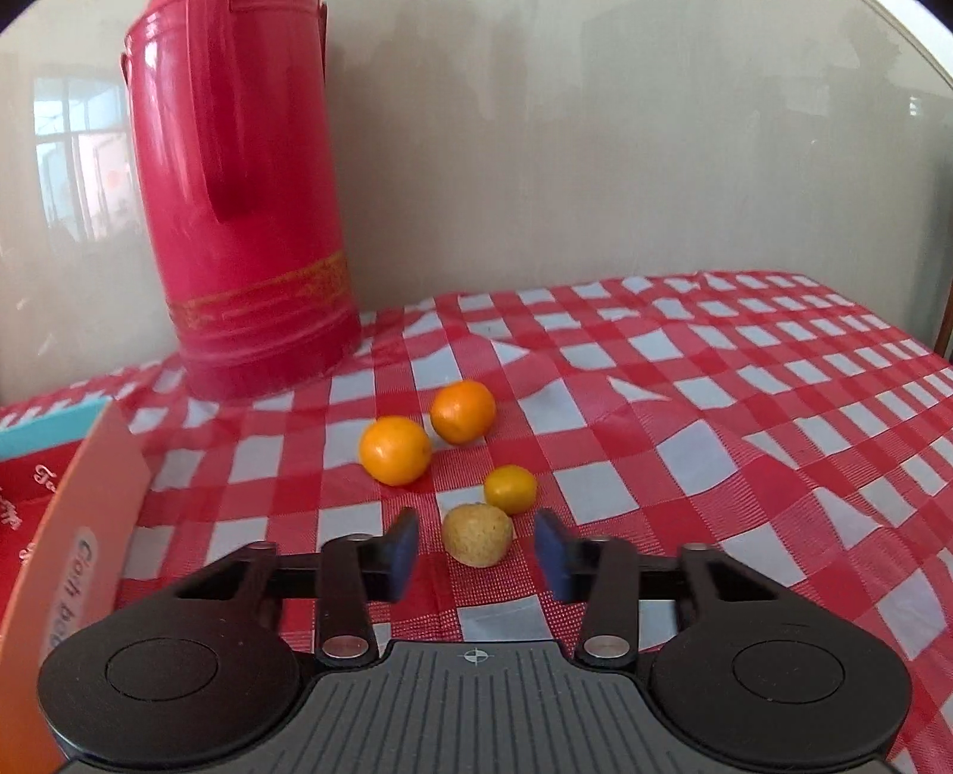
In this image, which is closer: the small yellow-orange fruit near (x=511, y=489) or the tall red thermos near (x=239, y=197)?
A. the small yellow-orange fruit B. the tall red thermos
A.
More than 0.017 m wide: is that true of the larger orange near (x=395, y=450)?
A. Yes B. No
A.
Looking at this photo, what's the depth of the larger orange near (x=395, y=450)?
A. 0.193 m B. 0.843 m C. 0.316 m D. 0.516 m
A.
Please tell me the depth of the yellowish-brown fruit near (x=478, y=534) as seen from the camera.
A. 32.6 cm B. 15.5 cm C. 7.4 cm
B.
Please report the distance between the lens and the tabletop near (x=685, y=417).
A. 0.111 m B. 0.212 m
B.
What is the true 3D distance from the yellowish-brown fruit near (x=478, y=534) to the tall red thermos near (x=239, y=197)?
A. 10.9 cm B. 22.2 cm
B.
